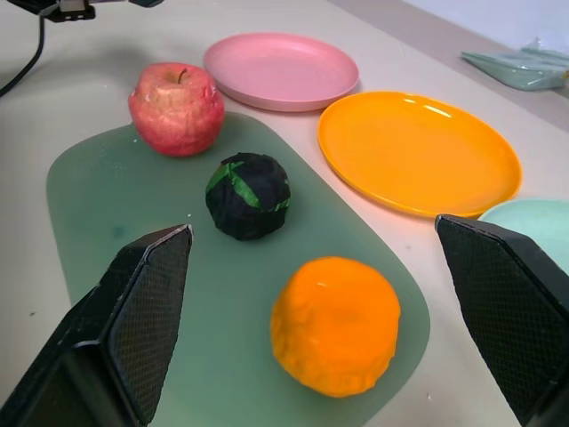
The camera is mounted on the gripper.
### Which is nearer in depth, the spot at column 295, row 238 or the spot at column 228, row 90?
the spot at column 295, row 238

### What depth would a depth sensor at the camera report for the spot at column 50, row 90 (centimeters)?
38.0 cm

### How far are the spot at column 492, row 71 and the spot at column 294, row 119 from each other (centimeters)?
34.6 cm

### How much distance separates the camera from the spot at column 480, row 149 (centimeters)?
36.4 cm

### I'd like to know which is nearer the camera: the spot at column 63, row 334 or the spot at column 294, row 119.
the spot at column 63, row 334

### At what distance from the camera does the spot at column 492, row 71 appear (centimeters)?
51.9 cm

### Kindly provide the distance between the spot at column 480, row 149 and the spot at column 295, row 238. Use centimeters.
23.6 cm

